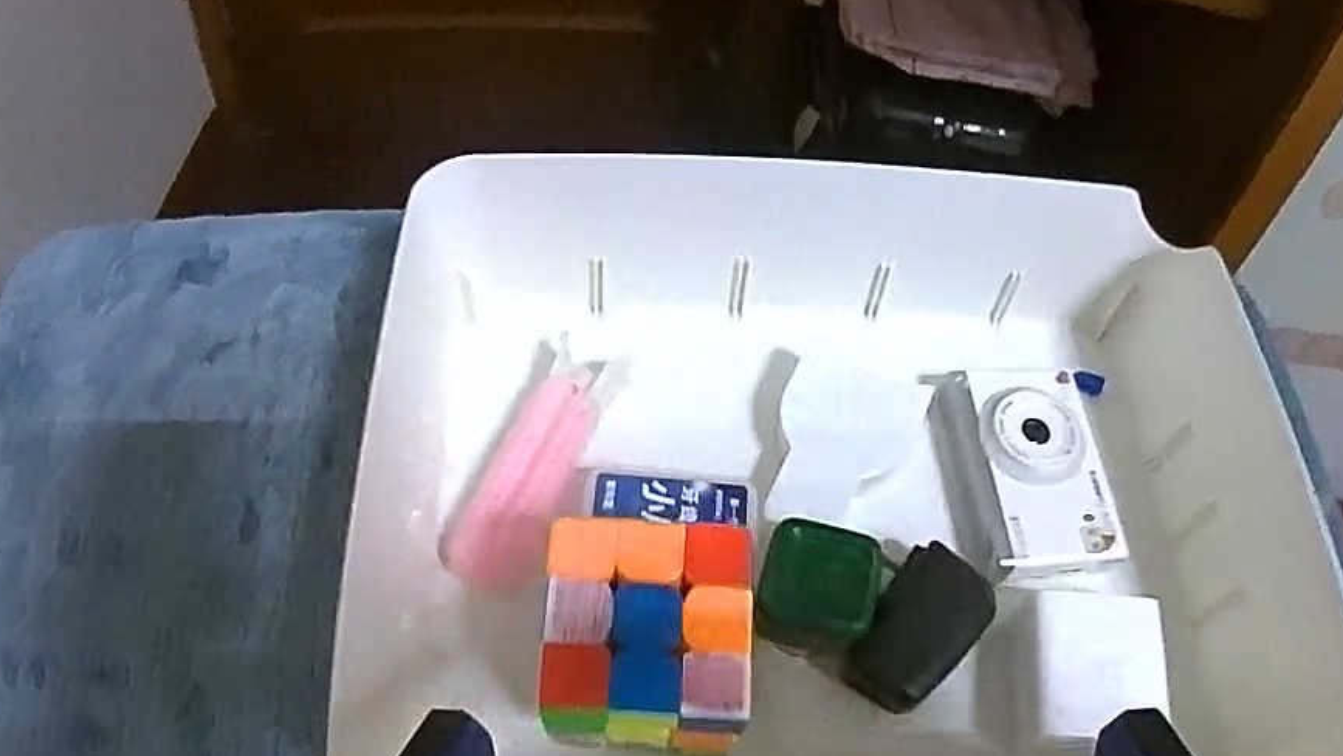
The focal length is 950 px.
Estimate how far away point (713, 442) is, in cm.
36.7
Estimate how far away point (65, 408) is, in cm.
32.8
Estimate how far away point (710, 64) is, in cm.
130.1
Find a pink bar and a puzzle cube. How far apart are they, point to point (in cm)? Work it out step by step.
Pink bar: pixel (528, 477), depth ≈ 32.9 cm
Puzzle cube: pixel (648, 635), depth ≈ 23.7 cm
Difference in the image plane ≈ 6.8 cm
Depth difference = 32.9 − 23.7 = 9.2 cm
Straight-line distance = √(difference in the image plane² + depth difference²) = √(6.8² + 9.2²) = 11.4 cm
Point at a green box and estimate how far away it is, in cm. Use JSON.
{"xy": [818, 586], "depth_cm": 30.1}
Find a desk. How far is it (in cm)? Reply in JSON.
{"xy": [133, 524], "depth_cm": 31.1}
